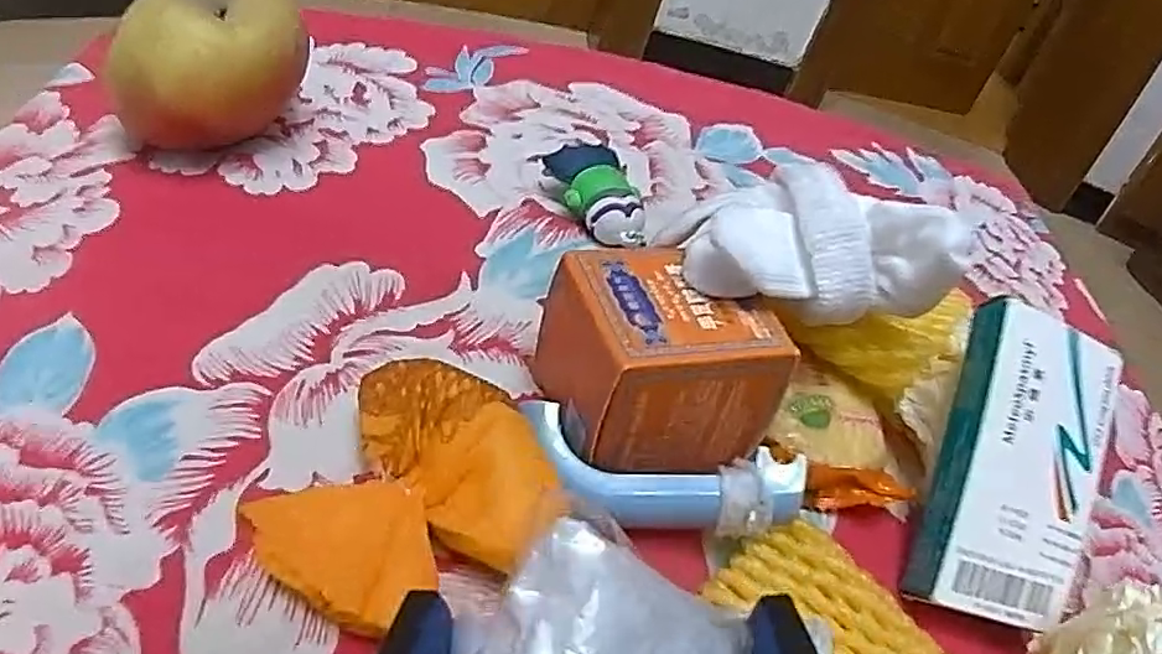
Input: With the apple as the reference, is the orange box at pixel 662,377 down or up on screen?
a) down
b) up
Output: a
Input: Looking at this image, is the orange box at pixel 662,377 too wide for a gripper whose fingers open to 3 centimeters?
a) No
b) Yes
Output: b
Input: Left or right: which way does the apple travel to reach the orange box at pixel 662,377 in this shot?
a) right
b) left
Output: a
